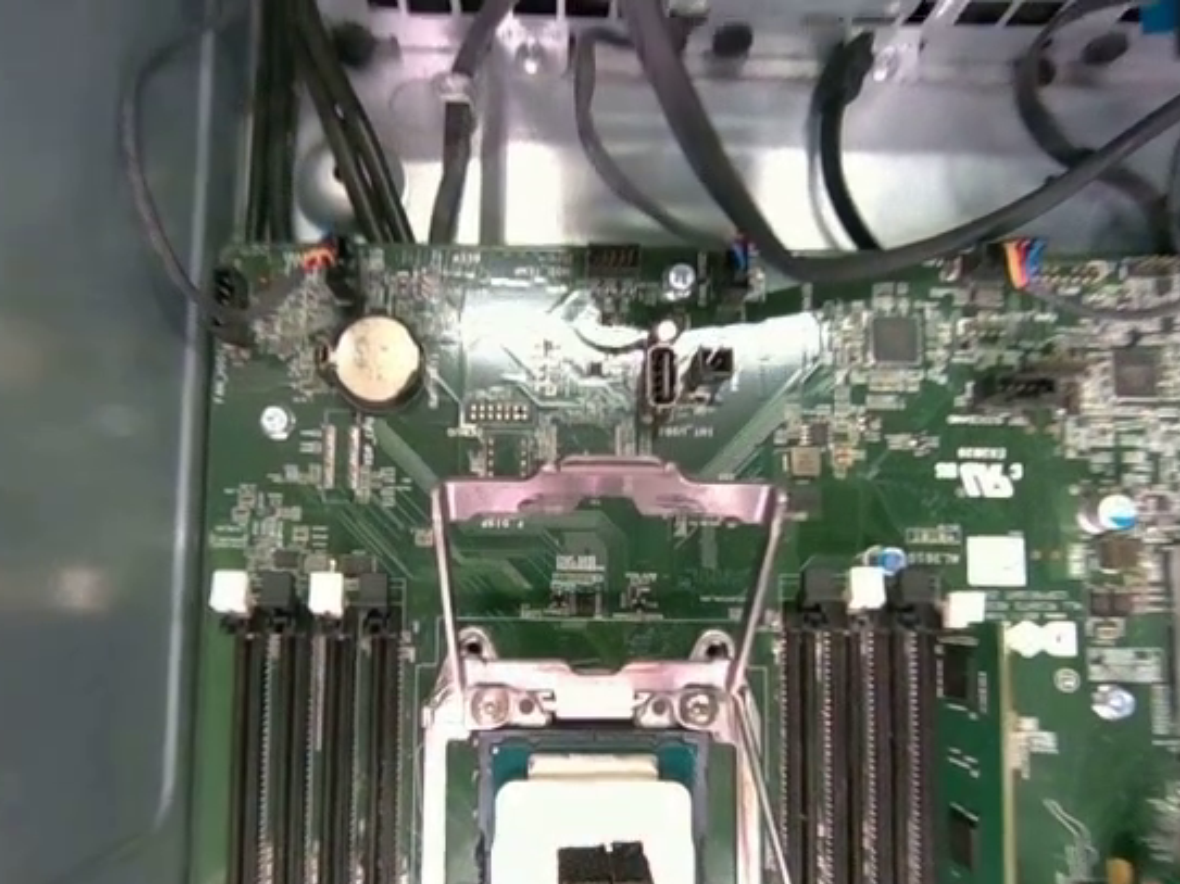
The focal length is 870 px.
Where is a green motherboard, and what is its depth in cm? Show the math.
Position in the image: (978, 465)
Edge pixels: (204, 640), (1173, 642)
Span in the image = √((1173 - 204)² + (642 - 640)²) = 969 px
True span ≈ 22.4 cm
Distance from the camera = focal length · true span / span in the image = 870 · 22.4 / 969 = 20.1 cm
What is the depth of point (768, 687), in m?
0.196
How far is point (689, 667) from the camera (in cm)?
19.6
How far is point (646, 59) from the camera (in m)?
0.145
